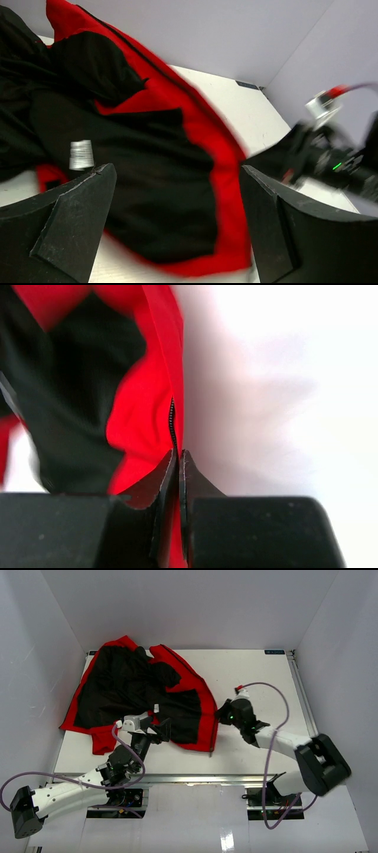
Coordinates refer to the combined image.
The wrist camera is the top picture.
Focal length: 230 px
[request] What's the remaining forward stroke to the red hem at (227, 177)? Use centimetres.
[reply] 10.8 centimetres
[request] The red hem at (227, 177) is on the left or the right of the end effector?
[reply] right
